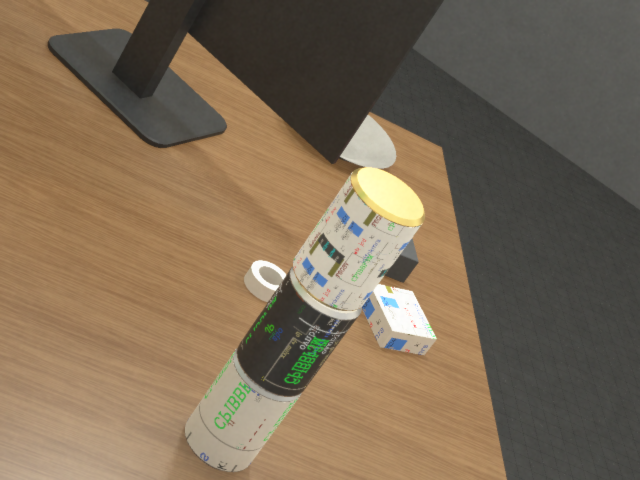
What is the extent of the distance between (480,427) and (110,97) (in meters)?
0.614

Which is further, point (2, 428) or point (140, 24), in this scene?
point (140, 24)

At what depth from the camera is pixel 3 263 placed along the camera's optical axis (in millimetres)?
1327

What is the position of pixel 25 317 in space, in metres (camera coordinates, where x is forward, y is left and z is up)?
(1.283, 0.286, -0.075)

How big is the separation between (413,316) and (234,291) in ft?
0.775

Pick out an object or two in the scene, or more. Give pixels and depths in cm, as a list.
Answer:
- box [398,320]: 157.7 cm
- monitor [265,49]: 161.9 cm

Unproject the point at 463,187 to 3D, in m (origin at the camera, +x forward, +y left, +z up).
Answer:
(4.058, -0.441, 0.161)

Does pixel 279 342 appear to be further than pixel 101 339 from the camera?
No

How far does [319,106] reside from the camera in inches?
62.83

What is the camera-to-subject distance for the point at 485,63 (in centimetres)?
466.5

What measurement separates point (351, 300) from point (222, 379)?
16.4cm

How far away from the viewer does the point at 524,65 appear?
15.167 feet

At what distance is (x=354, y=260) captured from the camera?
3.674ft

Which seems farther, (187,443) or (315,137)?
(315,137)

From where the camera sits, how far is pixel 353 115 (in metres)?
1.574

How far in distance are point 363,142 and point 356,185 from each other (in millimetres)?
858

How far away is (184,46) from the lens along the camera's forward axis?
74.92 inches

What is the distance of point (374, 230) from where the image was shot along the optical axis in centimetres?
110.3
